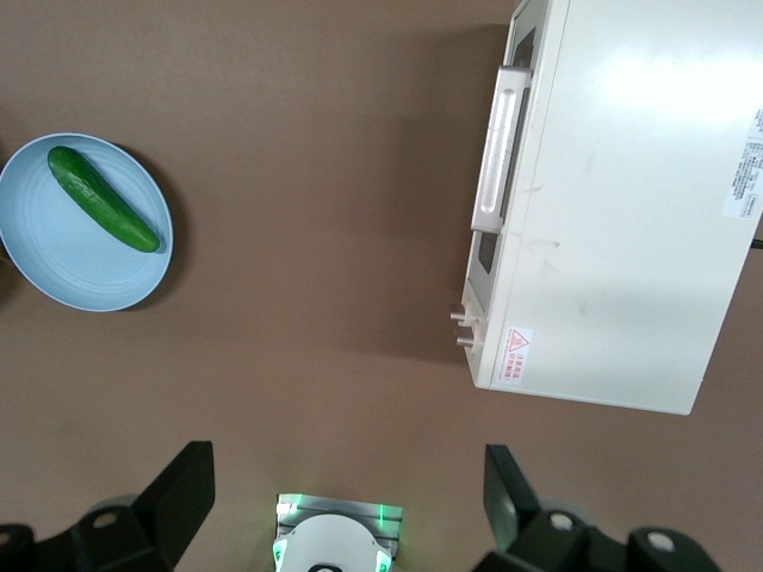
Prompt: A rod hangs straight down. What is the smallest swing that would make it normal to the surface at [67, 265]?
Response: 8 degrees.

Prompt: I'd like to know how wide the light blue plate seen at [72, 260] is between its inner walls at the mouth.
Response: 20.9 centimetres.

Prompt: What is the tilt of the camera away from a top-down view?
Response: 16 degrees.

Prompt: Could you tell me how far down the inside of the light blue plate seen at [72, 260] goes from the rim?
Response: 2.0 centimetres.

